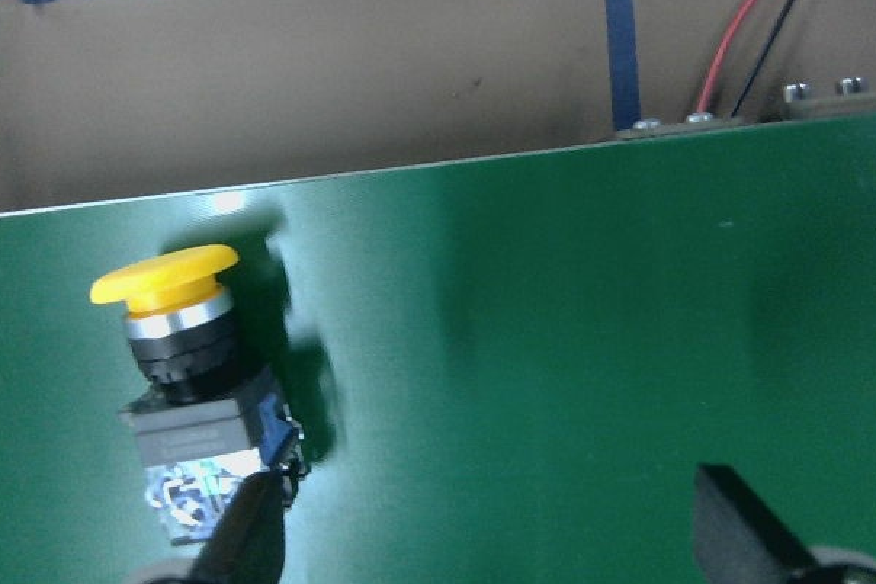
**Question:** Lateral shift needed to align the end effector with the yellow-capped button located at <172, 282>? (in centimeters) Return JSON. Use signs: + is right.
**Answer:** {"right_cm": -8.3}

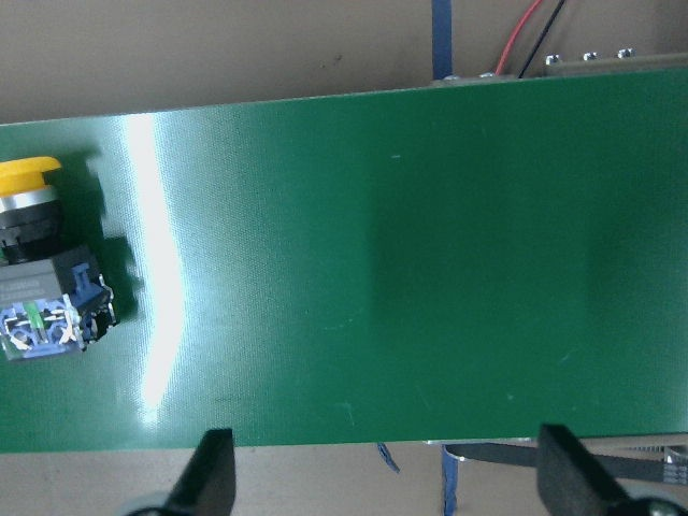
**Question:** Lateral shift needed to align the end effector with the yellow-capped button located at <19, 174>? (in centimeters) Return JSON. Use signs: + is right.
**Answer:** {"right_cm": -13.9}

